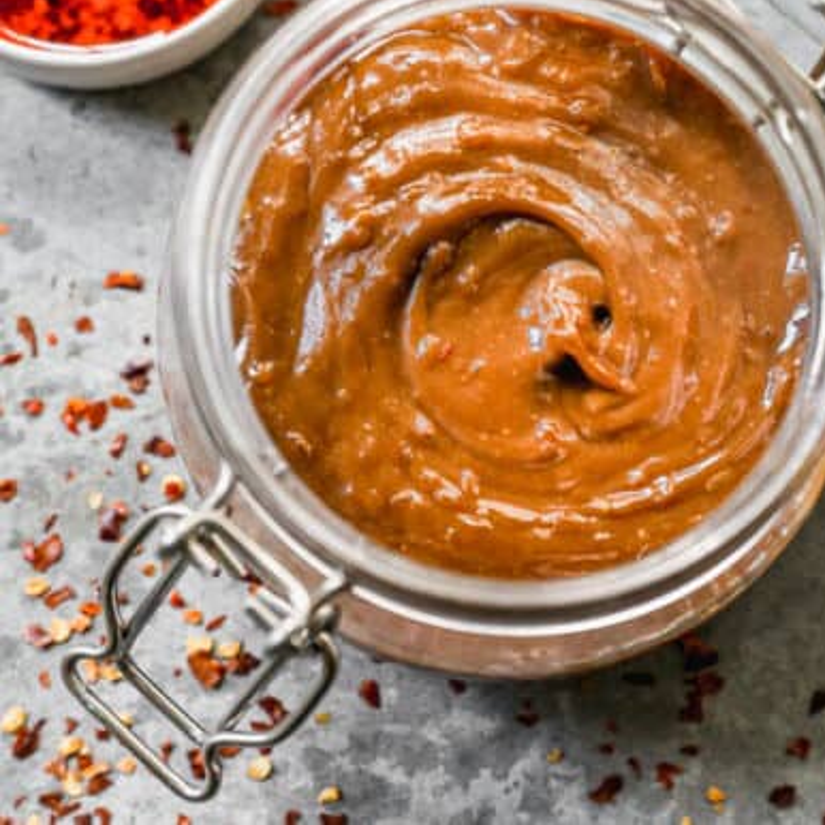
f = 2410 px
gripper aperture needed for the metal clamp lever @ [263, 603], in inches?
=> 1.2 inches
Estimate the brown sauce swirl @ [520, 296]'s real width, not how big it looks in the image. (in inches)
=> 3.0 inches
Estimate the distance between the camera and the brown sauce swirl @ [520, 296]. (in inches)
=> 13.3 inches
